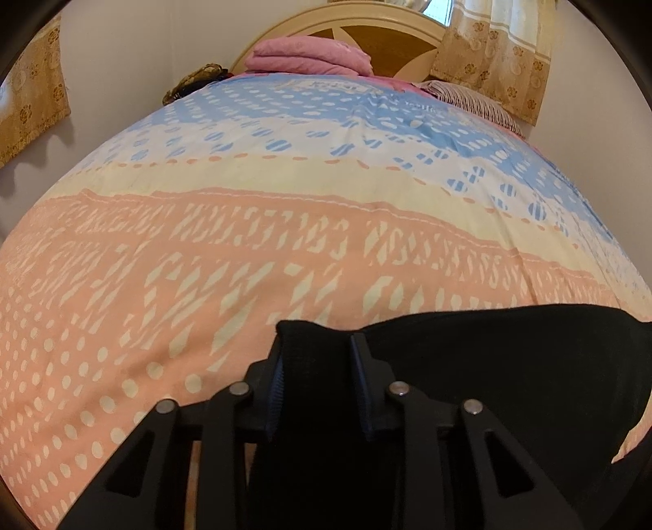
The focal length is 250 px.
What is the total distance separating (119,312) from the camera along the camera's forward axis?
112 millimetres

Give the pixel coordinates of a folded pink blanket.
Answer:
[309, 55]

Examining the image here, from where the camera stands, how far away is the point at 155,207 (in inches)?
6.79

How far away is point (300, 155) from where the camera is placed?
0.765 feet

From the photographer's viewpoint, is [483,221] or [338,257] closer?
[338,257]

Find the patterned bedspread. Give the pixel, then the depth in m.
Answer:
[203, 285], 0.132 m

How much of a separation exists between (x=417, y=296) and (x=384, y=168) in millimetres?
155

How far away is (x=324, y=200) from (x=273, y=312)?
10.3cm

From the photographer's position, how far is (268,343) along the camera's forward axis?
0.12 m

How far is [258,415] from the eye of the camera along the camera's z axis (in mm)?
68

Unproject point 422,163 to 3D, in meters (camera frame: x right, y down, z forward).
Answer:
(0.126, -0.140, 0.261)

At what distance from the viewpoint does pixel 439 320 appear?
12.4 centimetres

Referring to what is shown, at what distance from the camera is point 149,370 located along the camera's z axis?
97mm

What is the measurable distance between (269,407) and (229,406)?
1.3cm

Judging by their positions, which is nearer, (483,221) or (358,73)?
(483,221)

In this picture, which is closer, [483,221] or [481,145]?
[483,221]

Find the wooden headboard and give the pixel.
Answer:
(366, 32)

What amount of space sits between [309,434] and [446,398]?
66mm

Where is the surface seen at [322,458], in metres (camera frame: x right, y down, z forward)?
(0.002, 0.074, 0.083)

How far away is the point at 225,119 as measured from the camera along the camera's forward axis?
1.045ft
